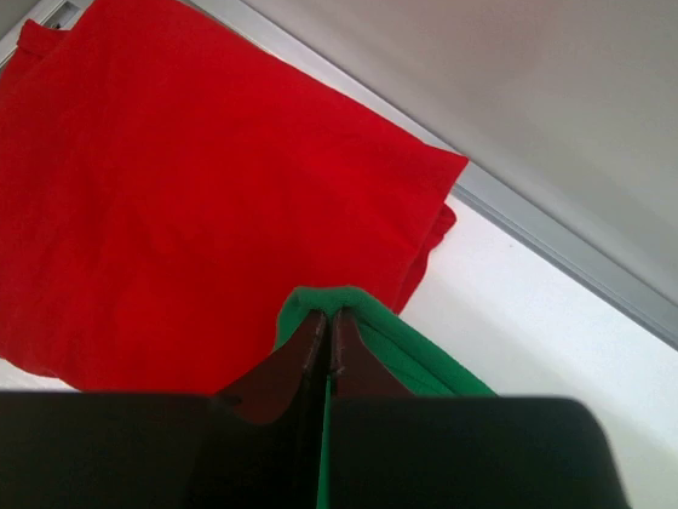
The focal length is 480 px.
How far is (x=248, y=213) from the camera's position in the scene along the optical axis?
0.769ft

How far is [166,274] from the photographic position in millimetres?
216

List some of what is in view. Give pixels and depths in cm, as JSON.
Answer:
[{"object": "folded red t-shirt", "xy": [170, 181], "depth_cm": 22.8}]

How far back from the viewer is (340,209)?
0.809ft

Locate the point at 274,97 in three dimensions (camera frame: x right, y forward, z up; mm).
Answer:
(-34, 249, 82)

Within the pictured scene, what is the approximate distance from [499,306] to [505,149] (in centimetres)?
10.1

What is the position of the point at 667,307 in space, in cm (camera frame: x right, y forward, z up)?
(23.7, 33.3, -3.8)

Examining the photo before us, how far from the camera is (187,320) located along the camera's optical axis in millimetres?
214

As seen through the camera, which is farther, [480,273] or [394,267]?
[480,273]

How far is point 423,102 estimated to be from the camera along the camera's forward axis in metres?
0.303

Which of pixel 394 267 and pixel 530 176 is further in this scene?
pixel 530 176

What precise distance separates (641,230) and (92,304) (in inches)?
12.63

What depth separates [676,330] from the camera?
33.1cm

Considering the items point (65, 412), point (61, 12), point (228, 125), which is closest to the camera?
point (65, 412)

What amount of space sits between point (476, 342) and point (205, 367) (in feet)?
0.540

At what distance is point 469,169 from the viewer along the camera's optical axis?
1.034 ft

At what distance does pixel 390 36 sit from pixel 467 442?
28.1 cm

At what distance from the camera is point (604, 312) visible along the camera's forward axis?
319mm
